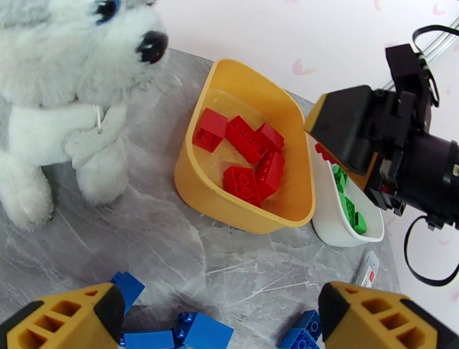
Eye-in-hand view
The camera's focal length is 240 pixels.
(1) Imagine someone sliding the yellow tray near (234, 90) over to the plush dog. Right or left, in the image?
Solution: left
(2) Which vertical direction in the frame moves the gripper toward the yellow tray near (234, 90)?
Solution: up
(3) Which vertical direction in the image leads the gripper away from the plush dog?
Solution: down
(4) With the camera as the reference point, is the yellow tray near (234, 90) farther or closer than the plush dog?
Solution: farther
